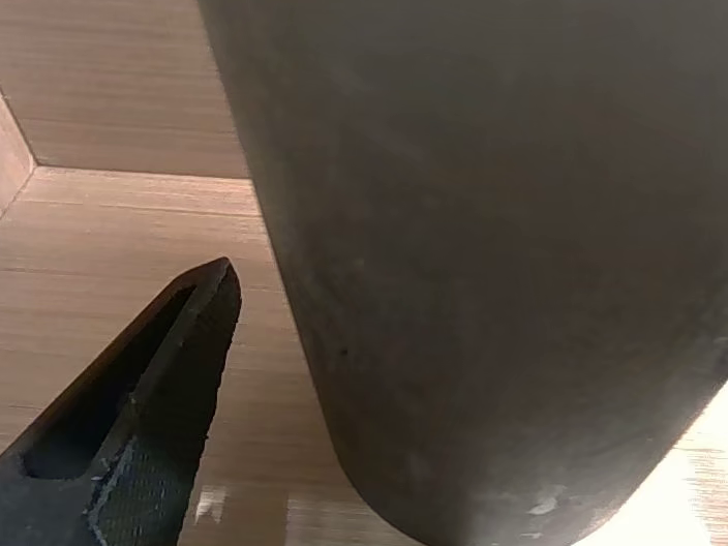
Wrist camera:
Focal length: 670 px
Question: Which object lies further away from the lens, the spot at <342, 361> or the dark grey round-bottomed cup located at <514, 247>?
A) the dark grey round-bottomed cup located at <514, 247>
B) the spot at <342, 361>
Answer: B

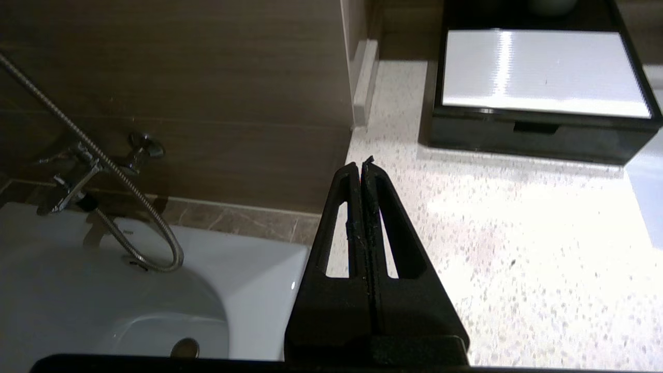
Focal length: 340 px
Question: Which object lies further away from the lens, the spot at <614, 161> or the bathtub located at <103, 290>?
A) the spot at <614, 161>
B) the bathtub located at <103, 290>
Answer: B

